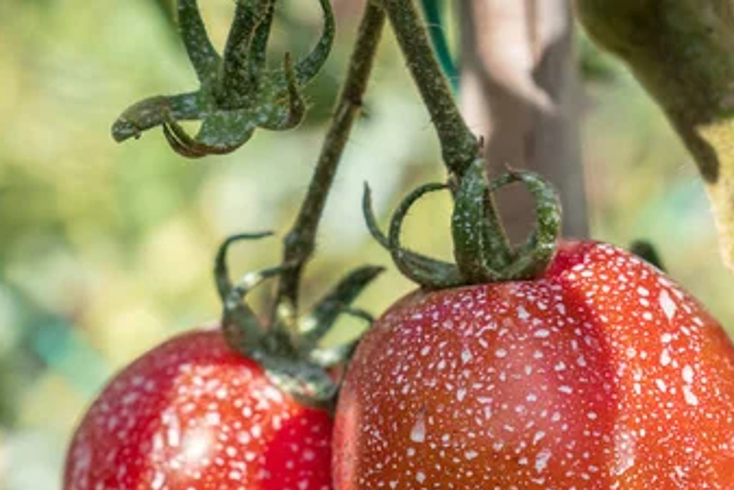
what depth is the green calyx seen at <475, 231> at
A rough figure will do. ~13 inches
